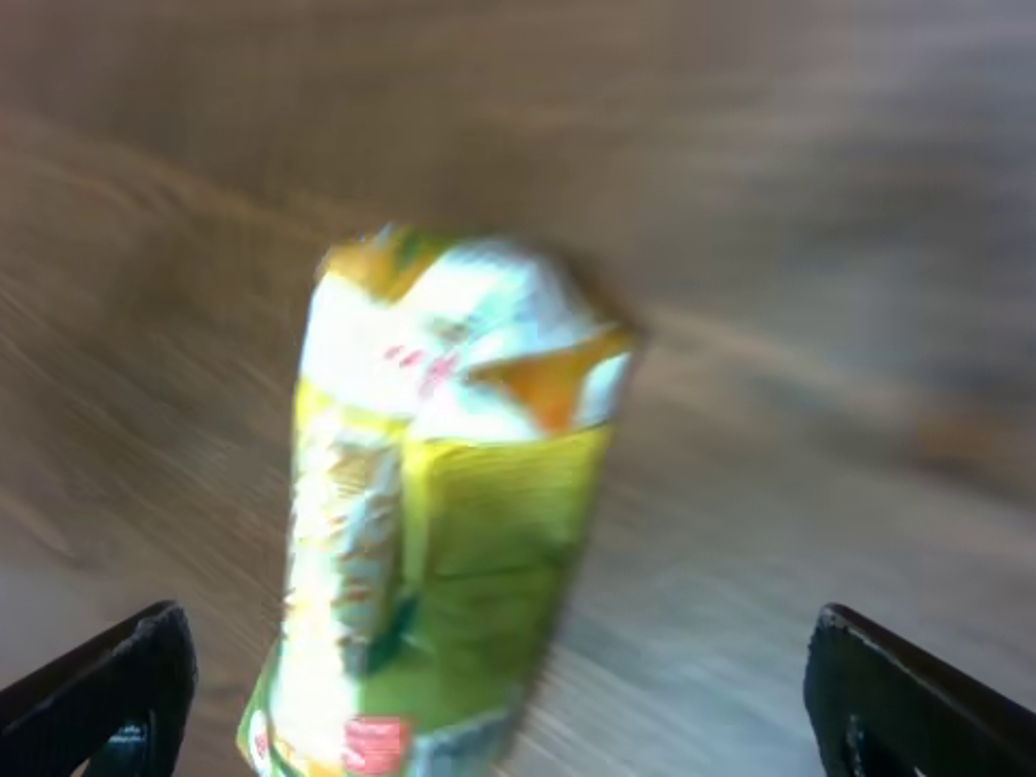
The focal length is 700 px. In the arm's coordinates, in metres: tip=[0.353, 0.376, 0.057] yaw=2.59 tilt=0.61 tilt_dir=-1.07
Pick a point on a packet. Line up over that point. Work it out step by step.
Packet: at (467, 355)
Spot straight below the gripper: (650, 517)
Error right in the image ≈ -0.023 m
Error up in the image ≈ 0.035 m
Image right, in the arm's axes = (cos(yaw), sin(yaw)) = (cos(2.59), sin(2.59)) = (-0.852, 0.524)
Image up, in the arm's axes = (-sin(yaw), cos(yaw)) = (-0.524, -0.852)
Move = error right * image right + error up * image up = -0.023 * (-0.852, 0.524) + 0.035 * (-0.524, -0.852) = (0.001, -0.042) m
New position = tip + move = (0.353, 0.376) + (0.001, -0.042) = (0.354, 0.334) m
Distance to move = sqrt(0.001^2 + (-0.042)^2) = 0.042 m
Lined up already (within 0.02 m)? 0.042 >= 0.02, so no
